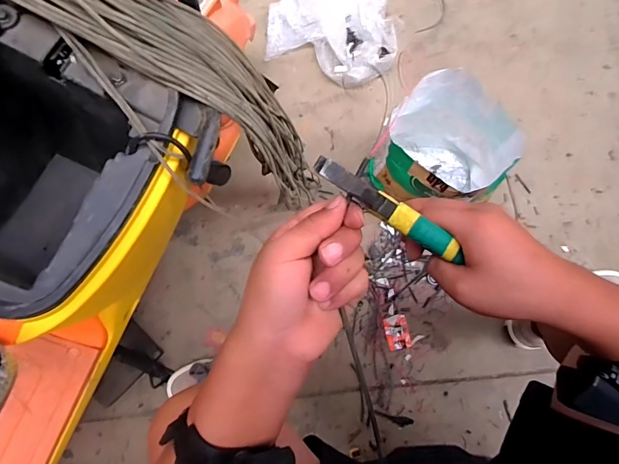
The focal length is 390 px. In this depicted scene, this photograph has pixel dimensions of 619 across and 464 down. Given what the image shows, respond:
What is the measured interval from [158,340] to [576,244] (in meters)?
0.96

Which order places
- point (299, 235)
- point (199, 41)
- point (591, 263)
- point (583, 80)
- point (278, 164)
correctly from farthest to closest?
point (583, 80) → point (591, 263) → point (278, 164) → point (199, 41) → point (299, 235)

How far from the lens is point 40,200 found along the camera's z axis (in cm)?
62.3

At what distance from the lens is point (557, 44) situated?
3.166 ft

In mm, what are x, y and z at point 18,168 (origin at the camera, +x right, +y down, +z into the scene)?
(-413, -90, 582)

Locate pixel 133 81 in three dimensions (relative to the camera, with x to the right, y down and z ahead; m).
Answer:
(-0.175, -0.150, 0.401)

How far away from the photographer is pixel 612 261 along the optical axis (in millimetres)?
825

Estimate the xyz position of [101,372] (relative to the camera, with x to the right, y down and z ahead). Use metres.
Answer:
(-0.355, 0.242, 0.694)

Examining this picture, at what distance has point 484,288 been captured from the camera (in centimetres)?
27.9

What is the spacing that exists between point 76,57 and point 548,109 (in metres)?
0.98

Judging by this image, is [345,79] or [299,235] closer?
[299,235]

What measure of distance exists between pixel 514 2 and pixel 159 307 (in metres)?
1.20

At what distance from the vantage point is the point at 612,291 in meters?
0.28

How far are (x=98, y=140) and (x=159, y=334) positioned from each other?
1.719 feet

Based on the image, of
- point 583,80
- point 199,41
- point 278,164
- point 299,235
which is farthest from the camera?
point 583,80

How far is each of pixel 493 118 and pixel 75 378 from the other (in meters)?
0.85

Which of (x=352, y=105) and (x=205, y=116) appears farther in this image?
(x=352, y=105)

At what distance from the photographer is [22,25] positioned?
0.39m

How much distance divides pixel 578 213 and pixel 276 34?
862 mm

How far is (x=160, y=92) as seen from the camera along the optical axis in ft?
1.31

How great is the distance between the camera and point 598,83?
0.92 m

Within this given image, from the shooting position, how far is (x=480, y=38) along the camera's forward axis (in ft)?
3.25

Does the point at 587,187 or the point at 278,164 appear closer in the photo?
the point at 278,164
